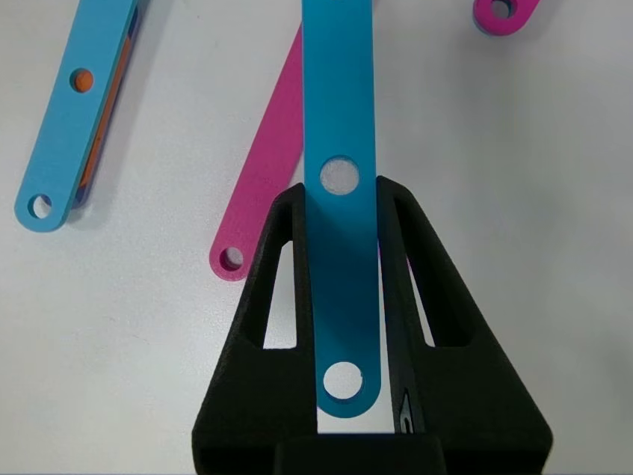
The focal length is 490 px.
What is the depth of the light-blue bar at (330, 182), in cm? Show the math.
Real size ≈ 1.8 cm
Endpoints: (304, 183), (375, 181)
Size in the image = √((375 − 304)² + (183 − 181)²) = 71 px
Depth = focal length × real size ÷ size in the image = 490 × 1.8 ÷ 71 = 12.4 cm
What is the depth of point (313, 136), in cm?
12.5
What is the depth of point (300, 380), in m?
0.079
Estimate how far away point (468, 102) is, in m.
0.183
